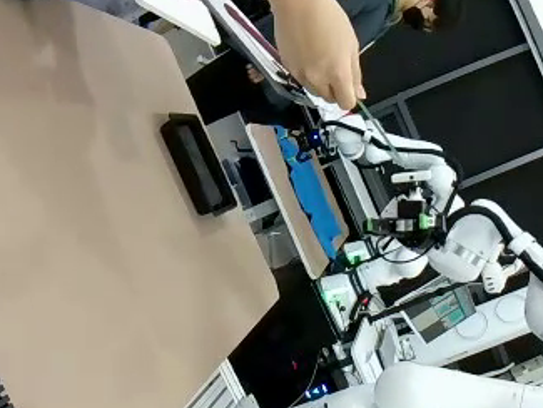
the spot at (505, 368) further than 2.1 m from cam
Write 1 for yes and 0 for no.
Answer: 1
How distant is the spot at (493, 164) from the spot at (393, 129) (meters)?
Answer: 0.88 m
Which is nearer to us in this shot, the spot at (171, 234) or the spot at (515, 184)?
Answer: The spot at (171, 234) is closer.
Are the camera and the spot at (493, 164) less than 8 m apart? Write 1 for yes and 0 for no.
Answer: 1
Let me know the depth of the spot at (393, 129). I need it in meters.
Answer: The spot at (393, 129) sits about 4.87 m away.
What's the distance to the spot at (518, 196) from the camera position (meters)?
Answer: 4.71 m.
